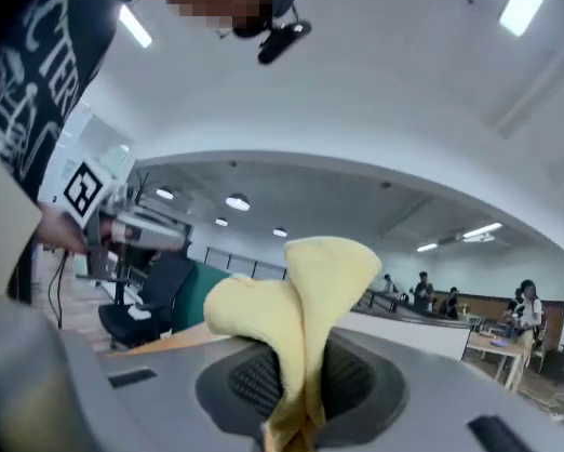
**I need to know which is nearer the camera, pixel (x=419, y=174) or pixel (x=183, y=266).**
Pixel (x=419, y=174) is in front.

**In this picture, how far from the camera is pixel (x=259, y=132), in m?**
Estimated at 1.62 metres.

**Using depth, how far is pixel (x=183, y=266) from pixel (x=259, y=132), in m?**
Close to 1.51 metres.

